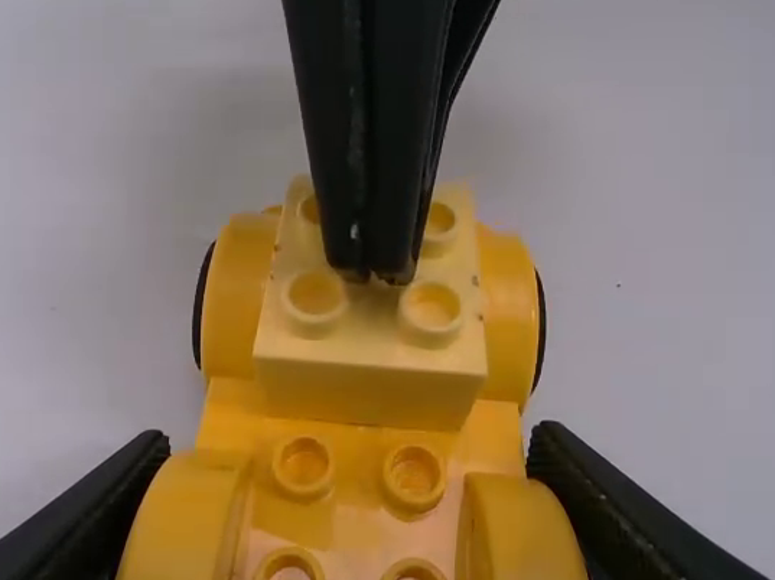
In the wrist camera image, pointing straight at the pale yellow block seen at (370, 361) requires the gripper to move up.
